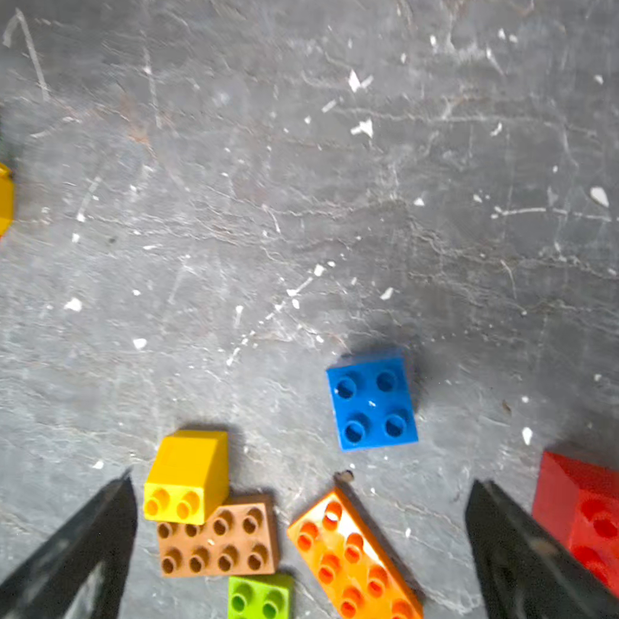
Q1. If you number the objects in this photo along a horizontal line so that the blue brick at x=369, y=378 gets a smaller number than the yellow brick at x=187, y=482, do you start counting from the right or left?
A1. right

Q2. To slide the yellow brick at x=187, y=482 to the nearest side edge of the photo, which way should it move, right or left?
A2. left

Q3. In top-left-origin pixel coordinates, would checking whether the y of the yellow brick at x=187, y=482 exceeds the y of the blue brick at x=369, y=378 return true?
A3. yes

